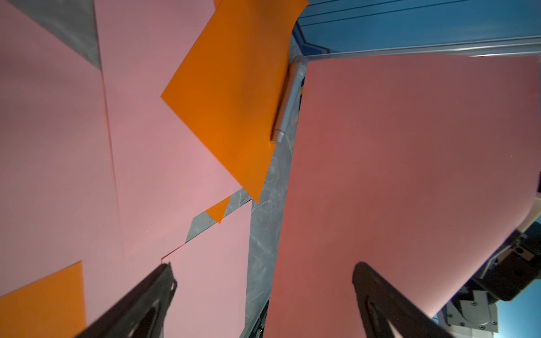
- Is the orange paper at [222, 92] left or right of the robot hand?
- Left
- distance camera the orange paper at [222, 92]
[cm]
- Approx. 26.4 cm
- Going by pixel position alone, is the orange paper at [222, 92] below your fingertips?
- No
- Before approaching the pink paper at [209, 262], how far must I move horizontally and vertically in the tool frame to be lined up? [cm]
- 8.3 cm left, 16.2 cm down
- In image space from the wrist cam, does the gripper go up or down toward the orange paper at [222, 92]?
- Up
